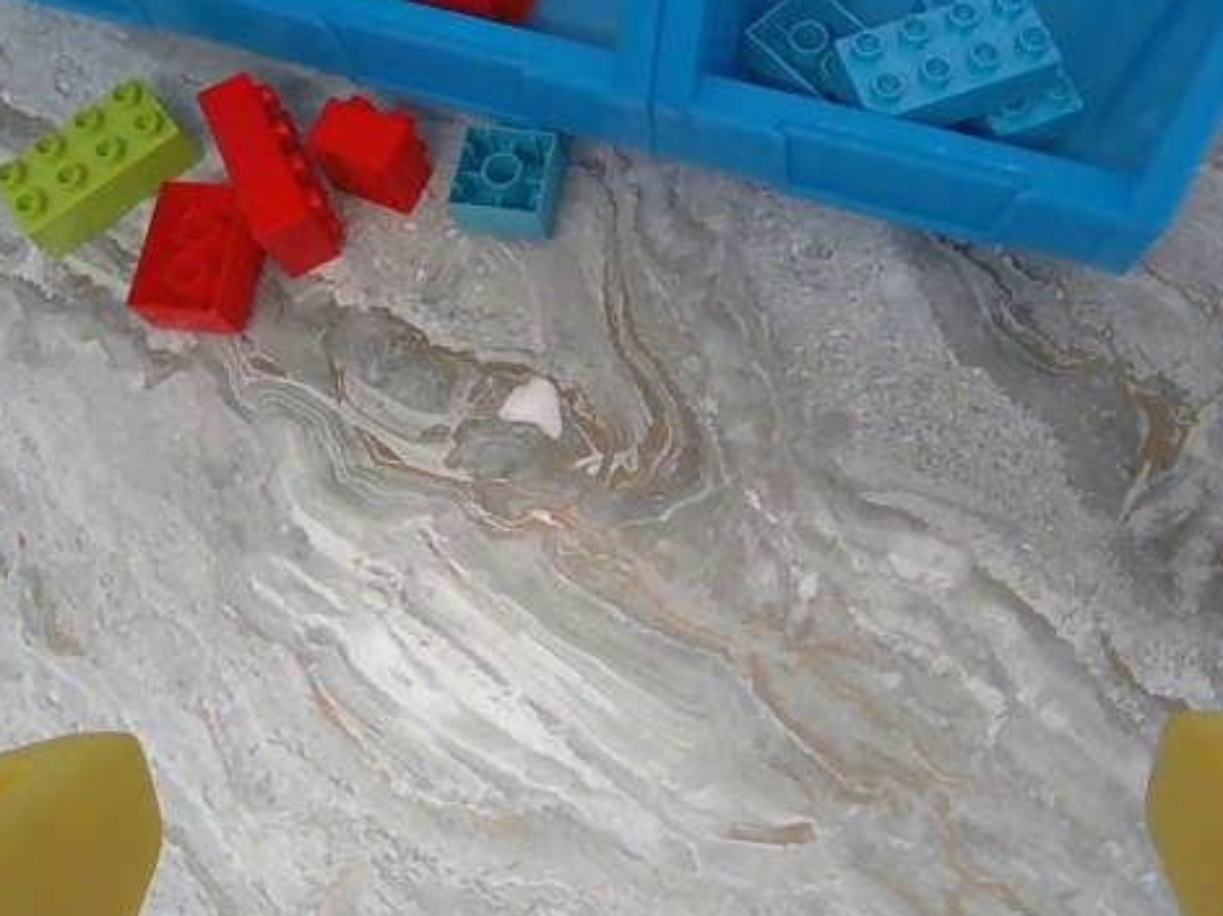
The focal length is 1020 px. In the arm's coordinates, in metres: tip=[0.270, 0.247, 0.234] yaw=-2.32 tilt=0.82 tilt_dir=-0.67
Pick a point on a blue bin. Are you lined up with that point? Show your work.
Blue bin: pixel (925, 152)
Spot straight below the gripper: (710, 782)
Offset right in the image ≈ 0.070 m
Offset up in the image ≈ 0.170 m
Image right, in the arm's axes = (cos(yaw), sin(yaw)) = (cos(-2.32), sin(-2.32)) = (-0.681, -0.732)
Image up, in the arm's axes = (-sin(yaw), cos(yaw)) = (0.732, -0.681)
Move = offset right · image right + offset up · image up = 0.070 · (-0.681, -0.732) + 0.170 · (0.732, -0.681) = (0.077, -0.167) m
New position = tip + move = (0.270, 0.247) + (0.077, -0.167) = (0.347, 0.080) m
Distance to move = √(0.077² + (-0.167)²) = 0.184 m
Lined up (within 0.02 m)? 0.184 ≥ 0.02, so no
